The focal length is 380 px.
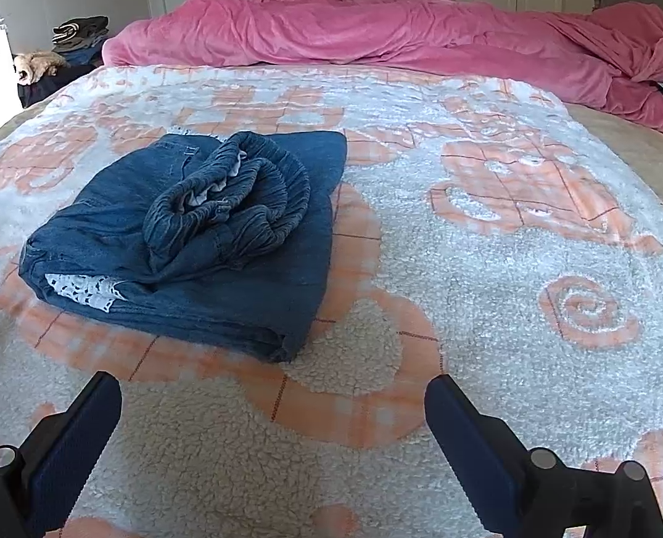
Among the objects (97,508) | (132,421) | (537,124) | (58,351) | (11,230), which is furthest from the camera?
(537,124)

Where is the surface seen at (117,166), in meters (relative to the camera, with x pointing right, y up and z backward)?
(-0.159, 0.080, -0.245)

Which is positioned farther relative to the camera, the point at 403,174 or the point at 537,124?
the point at 537,124

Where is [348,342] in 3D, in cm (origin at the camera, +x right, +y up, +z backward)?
(0.8, -3.5, -18.0)

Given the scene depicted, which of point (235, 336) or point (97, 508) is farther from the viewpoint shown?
point (235, 336)

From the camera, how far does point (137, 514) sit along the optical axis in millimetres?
109

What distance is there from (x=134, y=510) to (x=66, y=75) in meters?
1.95

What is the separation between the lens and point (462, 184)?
0.31 metres

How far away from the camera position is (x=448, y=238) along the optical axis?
0.813 feet

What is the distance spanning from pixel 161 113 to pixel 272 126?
0.596 feet

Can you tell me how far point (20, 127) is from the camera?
1.597ft

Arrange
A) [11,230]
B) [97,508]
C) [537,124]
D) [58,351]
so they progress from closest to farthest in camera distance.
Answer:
1. [97,508]
2. [58,351]
3. [11,230]
4. [537,124]

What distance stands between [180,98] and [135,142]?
0.17m

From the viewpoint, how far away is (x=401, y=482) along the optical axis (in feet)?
0.42

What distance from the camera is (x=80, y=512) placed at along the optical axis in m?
0.10

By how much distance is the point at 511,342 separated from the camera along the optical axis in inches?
7.09

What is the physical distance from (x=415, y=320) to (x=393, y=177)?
0.524ft

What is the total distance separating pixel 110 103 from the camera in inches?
20.44

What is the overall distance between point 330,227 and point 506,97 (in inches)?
19.30

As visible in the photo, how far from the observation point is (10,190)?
0.31 metres

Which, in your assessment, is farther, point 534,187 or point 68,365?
point 534,187

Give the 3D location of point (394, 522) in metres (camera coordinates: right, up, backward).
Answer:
(0.027, -0.092, -0.115)

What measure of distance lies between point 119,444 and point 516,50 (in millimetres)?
905
